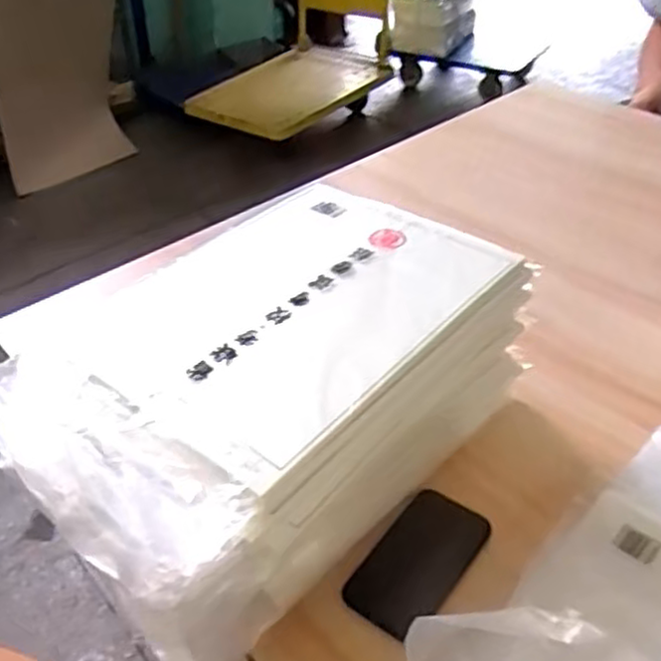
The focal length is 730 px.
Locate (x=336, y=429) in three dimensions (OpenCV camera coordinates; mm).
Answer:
(3, 77, 565)

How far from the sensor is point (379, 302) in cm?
67.9

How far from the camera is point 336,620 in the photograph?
0.64 meters

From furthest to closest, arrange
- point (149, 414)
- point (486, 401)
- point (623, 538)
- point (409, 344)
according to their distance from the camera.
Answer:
1. point (486, 401)
2. point (623, 538)
3. point (409, 344)
4. point (149, 414)

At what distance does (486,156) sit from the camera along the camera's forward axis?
1.26 m

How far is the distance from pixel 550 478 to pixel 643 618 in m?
0.15

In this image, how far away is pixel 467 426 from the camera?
0.78m

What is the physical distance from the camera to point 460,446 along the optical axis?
785 mm

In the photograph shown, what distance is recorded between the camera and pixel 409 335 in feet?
2.09

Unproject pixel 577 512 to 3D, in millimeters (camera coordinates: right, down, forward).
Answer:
(233, 174, 718)

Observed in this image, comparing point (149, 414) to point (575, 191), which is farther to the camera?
point (575, 191)

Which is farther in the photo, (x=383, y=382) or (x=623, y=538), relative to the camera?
(x=623, y=538)

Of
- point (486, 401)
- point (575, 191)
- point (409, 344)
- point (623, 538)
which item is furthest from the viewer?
point (575, 191)

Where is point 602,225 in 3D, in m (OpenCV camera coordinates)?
(0.398, -0.155, 1.116)

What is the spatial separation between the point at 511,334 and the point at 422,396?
5.62 inches

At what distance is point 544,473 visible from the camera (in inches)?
29.43

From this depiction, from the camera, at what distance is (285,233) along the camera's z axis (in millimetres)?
837

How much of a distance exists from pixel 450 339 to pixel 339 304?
10.5 centimetres

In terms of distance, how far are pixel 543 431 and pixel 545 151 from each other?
2.153ft

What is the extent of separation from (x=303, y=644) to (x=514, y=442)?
300 millimetres

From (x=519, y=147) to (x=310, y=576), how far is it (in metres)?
0.91

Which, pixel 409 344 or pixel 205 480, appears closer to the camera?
pixel 205 480

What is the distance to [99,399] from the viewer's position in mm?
585
